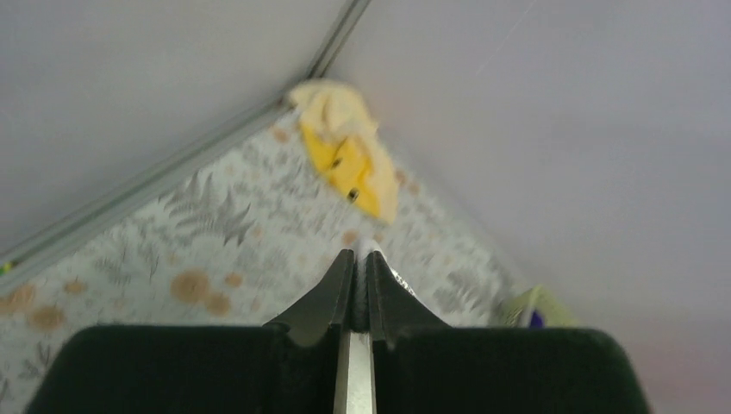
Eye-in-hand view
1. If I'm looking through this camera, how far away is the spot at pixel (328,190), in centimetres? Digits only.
65.4
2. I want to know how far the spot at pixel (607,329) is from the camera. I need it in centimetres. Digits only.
81.8
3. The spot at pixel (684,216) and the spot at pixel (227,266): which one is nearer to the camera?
spot at pixel (227,266)
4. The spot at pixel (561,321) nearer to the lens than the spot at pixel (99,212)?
Nope.
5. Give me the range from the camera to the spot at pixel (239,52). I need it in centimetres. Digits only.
48.5
